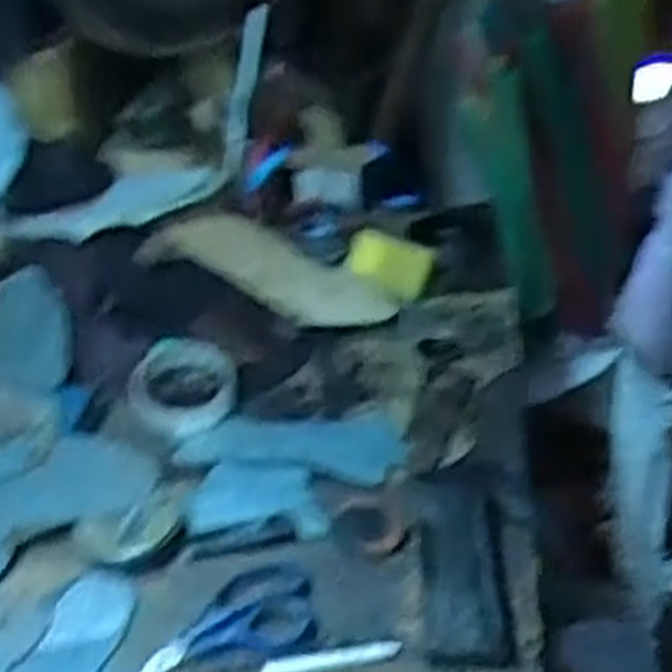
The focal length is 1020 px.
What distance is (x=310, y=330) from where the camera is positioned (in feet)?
3.079

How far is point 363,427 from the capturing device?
2.775 feet

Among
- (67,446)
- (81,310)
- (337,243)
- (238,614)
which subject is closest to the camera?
(238,614)

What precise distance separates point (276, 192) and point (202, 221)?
9.1cm

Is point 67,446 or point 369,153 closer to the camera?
point 67,446

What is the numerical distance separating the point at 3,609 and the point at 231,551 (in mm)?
162

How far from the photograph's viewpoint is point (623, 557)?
99.4cm

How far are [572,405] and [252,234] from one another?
38.5cm

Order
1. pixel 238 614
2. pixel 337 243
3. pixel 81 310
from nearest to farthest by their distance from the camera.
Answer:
pixel 238 614
pixel 81 310
pixel 337 243

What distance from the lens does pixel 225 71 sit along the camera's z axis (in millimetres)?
1099

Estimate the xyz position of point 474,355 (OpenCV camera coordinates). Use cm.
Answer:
(12.4, 1.8, 92.0)

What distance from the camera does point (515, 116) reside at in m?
1.032

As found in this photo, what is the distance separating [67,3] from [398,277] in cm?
43.8

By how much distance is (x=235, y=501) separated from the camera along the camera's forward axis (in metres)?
0.757

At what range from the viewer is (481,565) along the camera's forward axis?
0.661 metres

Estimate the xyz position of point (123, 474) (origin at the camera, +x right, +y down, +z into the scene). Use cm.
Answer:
(-16.0, 10.4, 76.3)

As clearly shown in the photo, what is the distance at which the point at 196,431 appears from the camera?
2.796 feet

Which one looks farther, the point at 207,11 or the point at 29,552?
the point at 207,11

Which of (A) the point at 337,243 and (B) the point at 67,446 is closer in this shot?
(B) the point at 67,446

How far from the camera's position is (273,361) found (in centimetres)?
94.8

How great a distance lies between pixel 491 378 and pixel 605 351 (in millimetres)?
246

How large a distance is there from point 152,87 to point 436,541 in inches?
26.62

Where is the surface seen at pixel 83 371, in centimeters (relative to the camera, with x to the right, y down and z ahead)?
(-23.9, 3.4, 96.4)
